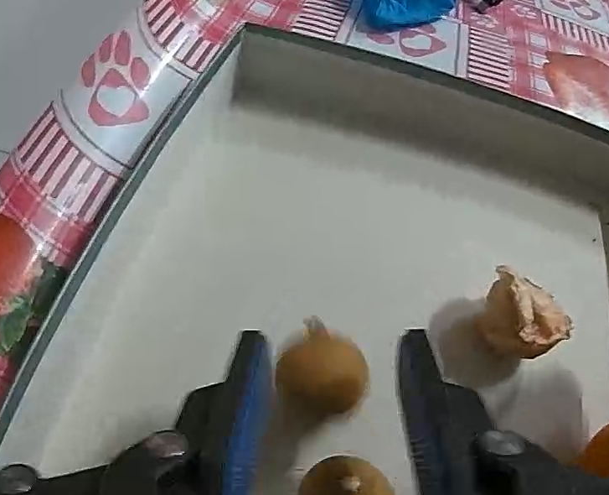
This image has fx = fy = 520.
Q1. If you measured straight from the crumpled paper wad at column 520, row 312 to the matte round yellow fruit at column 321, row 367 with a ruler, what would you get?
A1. about 6.5 centimeters

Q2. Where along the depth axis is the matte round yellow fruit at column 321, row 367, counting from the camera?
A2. about 13.9 centimeters

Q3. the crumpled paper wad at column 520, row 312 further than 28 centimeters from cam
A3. no

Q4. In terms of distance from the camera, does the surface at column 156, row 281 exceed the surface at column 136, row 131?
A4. no

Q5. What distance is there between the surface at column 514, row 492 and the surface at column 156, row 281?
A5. about 14.1 centimeters

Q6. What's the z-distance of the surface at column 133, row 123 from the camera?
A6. about 21.0 centimeters

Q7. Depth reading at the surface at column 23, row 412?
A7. about 12.2 centimeters

